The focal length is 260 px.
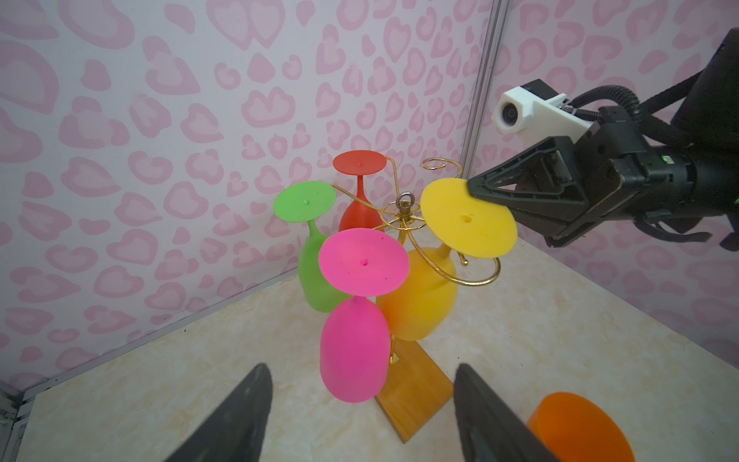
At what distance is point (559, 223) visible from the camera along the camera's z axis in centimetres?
20.4

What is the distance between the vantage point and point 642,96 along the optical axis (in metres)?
0.508

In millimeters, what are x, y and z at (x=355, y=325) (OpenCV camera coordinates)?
(-4, 88, 258)

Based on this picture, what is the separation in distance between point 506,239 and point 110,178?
56.9 cm

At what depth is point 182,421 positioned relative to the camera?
43.5cm

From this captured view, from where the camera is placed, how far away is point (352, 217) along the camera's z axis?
1.310 feet

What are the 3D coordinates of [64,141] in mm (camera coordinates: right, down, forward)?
(-428, -123, 374)

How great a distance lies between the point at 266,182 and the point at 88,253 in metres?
0.323

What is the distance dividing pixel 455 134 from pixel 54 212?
2.967ft

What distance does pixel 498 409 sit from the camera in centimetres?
6.9

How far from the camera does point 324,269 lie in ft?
0.684

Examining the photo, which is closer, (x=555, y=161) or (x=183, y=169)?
(x=555, y=161)

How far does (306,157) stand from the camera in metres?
0.584

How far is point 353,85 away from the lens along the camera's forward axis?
0.565 m

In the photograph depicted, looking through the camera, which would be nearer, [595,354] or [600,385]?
[600,385]

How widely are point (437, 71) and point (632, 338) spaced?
0.692m

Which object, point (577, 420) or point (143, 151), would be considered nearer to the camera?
point (577, 420)
